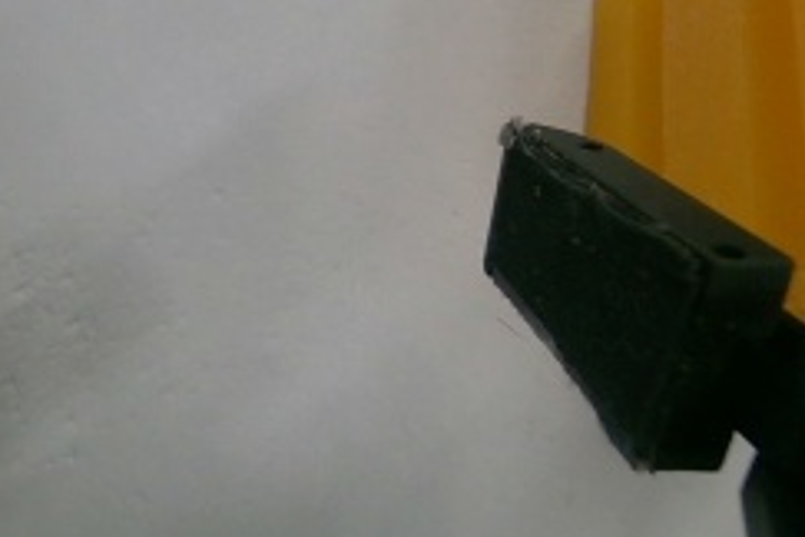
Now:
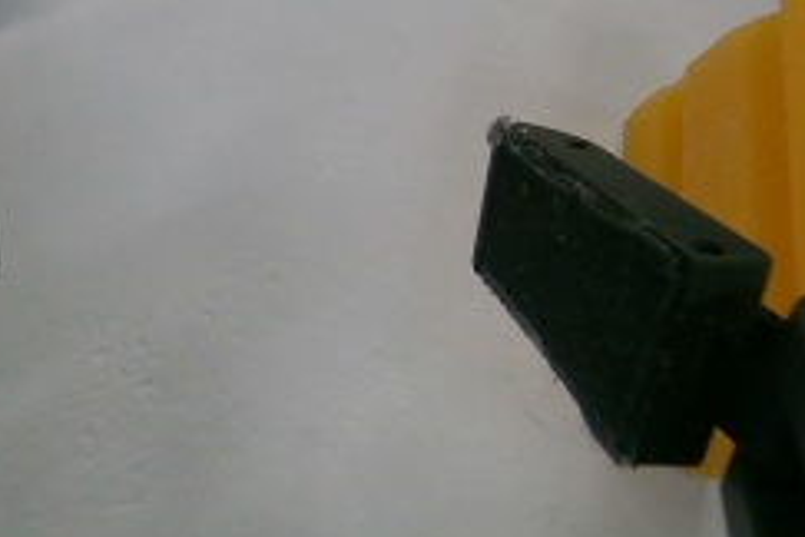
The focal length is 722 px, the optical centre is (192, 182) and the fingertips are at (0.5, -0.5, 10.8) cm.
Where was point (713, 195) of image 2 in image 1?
[701, 69]
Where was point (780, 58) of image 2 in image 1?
out of view
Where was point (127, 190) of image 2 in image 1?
[43, 99]
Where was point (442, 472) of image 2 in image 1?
[413, 392]
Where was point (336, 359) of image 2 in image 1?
[292, 278]
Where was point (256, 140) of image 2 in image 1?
[192, 34]
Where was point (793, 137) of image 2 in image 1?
out of view
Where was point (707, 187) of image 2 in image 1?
[694, 61]
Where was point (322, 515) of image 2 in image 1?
[285, 451]
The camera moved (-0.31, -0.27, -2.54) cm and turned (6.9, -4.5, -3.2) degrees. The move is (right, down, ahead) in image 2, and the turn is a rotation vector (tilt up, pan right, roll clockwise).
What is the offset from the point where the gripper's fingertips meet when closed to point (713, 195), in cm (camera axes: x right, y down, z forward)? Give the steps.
Match in image 1: (701, 69)
Lens distortion: small
Without the rotation = (701, 69) rotated by (-6.9, 4.5, 3.2) degrees = (789, 184)
Disparity in x = 789 - 713 = 76 px
Pixels from centre = 789 - 192 = 597 px
Depth = (focal length * move right - pixels from centre * move ahead) / disparity = (722 * (-0.31) - 597 * (-2.54)) / 76 = (-223.82 - (-1516.38)) / 76 = 1292.56 / 76 = 17.0 cm
Right of the camera: about 12.4 cm
Down from the camera: about 0.3 cm
From the fingertips = (right, down, depth) - fingertips = (12.4, 0.3, 17.0) - (0.5, -0.5, 10.8) = (11.9, 0.8, 6.2) cm
Between the fingers? no
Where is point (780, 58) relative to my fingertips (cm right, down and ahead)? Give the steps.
Match in image 1: out of view, so can't triangulate
Estimated depth: about 16.8 cm
Right of the camera = (x - centre x) * depth / focal length = (780 - 192) * 16.8 / 722 = 13.7 cm
Down from the camera = (y - centre y) * depth / focal length = (58 - 182) * 16.8 / 722 = -2.9 cm
From the fingertips = (right, down, depth) - fingertips = (13.7, -2.9, 16.8) - (0.5, -0.5, 10.8) = (13.2, -2.4, 6.0) cm
Between the fingers? no
